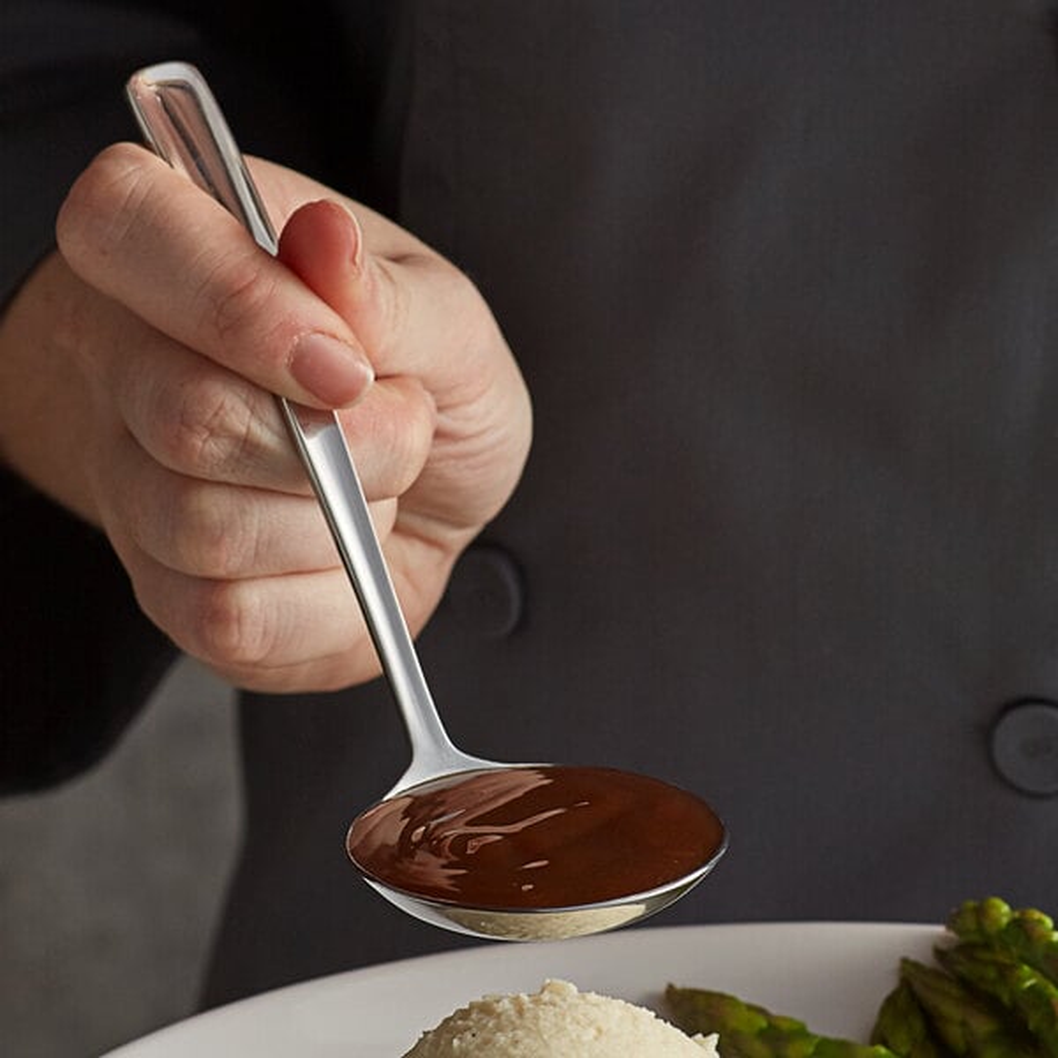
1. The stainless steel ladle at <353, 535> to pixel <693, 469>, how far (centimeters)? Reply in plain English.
I'd say 11.4 cm.
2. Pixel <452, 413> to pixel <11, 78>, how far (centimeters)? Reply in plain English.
I'd say 12.0 cm.
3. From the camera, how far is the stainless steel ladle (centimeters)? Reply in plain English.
That's 42.2 cm.
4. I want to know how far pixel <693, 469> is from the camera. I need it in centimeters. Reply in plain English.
Depth: 51.9 cm.
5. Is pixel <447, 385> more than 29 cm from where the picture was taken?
Yep
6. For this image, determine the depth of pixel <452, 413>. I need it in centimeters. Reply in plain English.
It's about 47.7 cm away.
